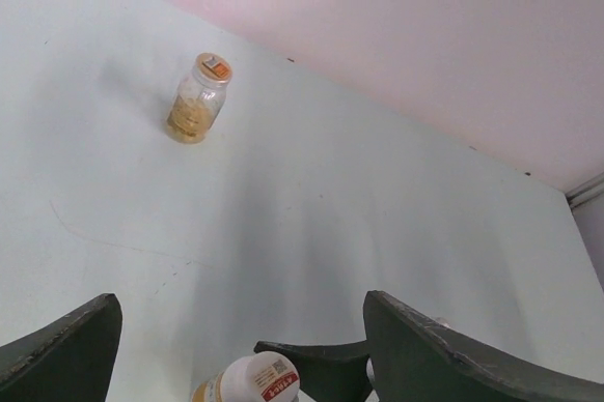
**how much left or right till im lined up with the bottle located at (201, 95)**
4.3 centimeters to the left, roughly.

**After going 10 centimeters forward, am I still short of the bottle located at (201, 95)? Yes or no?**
yes

